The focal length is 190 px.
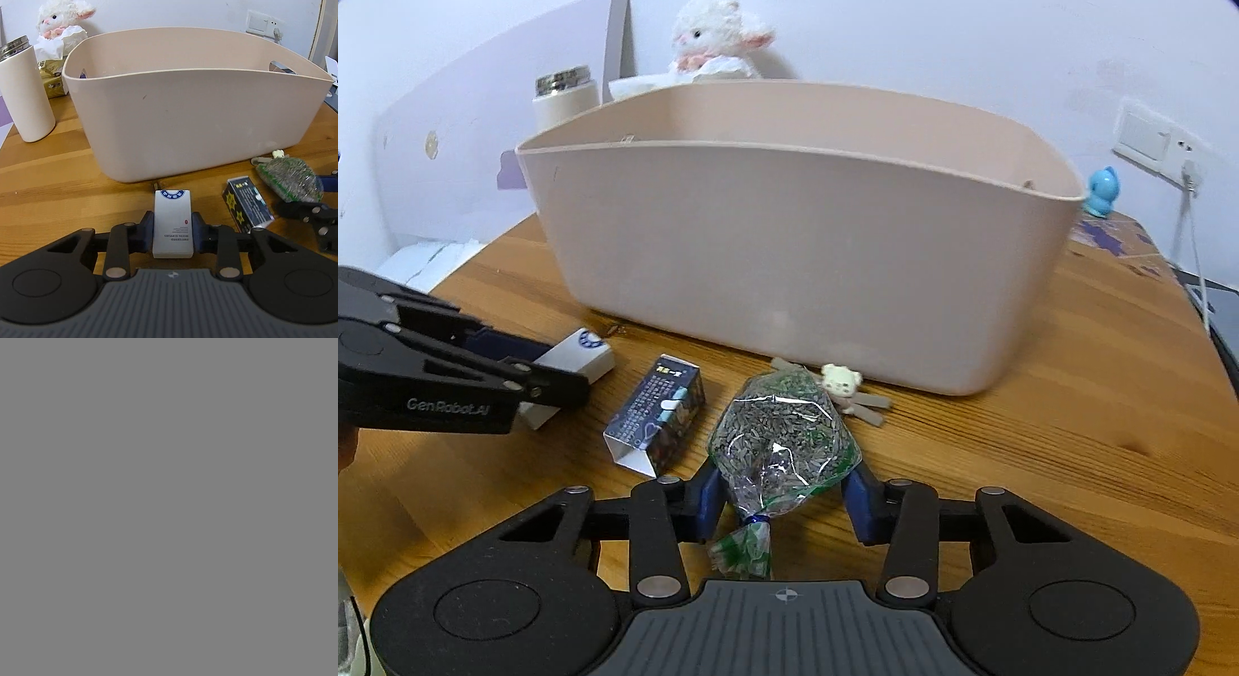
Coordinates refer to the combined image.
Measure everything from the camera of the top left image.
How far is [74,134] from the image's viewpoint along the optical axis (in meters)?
0.251

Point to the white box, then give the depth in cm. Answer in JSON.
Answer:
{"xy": [172, 223], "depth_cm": 14.2}

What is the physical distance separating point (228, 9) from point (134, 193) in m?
0.640

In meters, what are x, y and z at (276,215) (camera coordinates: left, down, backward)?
(-0.109, 0.048, -0.173)

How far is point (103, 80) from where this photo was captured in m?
0.098

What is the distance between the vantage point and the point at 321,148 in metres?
0.246

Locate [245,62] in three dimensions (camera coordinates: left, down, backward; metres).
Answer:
(-0.142, -0.198, -0.302)

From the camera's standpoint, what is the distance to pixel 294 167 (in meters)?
0.165

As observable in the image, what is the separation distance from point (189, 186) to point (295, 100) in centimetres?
13.9

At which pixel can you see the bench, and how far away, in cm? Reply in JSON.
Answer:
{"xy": [42, 187], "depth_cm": 19.0}

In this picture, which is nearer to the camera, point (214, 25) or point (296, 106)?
point (296, 106)

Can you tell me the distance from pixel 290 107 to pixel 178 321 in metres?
0.191

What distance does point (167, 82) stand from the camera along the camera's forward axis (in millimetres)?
108

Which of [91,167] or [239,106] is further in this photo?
[91,167]

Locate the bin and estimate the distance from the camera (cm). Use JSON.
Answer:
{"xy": [194, 117], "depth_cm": 13.6}

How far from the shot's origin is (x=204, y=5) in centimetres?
43.0

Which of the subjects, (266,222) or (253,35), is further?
(253,35)

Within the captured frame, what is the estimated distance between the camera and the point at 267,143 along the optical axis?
19.4 cm

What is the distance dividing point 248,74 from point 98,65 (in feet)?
0.727

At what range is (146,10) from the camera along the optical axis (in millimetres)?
416
